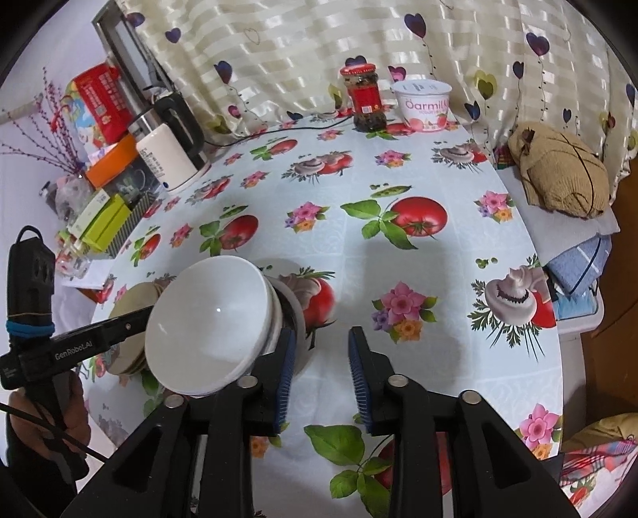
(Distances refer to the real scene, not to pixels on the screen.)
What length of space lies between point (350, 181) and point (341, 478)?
34.8 centimetres

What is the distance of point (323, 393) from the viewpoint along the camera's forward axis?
0.607 feet

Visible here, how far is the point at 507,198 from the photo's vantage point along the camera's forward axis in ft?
0.75

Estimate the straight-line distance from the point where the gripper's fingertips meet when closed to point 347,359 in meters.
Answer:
0.08

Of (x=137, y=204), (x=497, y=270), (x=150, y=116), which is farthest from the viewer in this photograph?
(x=137, y=204)

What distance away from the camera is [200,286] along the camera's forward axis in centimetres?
18.1

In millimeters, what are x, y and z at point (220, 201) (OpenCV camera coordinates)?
(-180, -127, 412)

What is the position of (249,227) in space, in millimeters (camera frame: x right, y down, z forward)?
(-98, -62, 338)

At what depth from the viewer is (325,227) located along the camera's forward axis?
11.44 inches

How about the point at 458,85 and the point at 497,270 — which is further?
the point at 458,85

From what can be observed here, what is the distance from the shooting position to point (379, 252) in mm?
247

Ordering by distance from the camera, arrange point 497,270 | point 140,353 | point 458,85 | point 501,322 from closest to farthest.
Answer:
point 501,322 < point 497,270 < point 140,353 < point 458,85

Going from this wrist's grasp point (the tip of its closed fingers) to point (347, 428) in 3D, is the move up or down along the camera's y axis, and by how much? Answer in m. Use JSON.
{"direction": "down", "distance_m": 0.087}

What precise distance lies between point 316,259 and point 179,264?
0.764ft

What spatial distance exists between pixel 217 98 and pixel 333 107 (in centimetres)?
31.7

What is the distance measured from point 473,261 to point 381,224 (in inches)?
4.35

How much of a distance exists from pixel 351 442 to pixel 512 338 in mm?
159

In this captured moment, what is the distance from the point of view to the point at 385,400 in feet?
0.23

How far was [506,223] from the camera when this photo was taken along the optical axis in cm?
21.5

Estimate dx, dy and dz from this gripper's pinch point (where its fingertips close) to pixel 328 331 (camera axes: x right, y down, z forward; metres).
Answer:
(0.008, 0.018, 0.087)

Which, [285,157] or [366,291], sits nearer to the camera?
[366,291]

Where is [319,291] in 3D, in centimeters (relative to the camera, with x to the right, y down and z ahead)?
(0.1, 2.1, 24.3)

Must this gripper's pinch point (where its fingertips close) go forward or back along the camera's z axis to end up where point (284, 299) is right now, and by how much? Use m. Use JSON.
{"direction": "forward", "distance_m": 0.071}

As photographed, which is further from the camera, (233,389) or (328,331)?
(328,331)

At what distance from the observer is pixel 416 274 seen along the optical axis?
0.726 feet

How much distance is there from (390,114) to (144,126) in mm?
569

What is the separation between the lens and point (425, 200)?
0.27 m
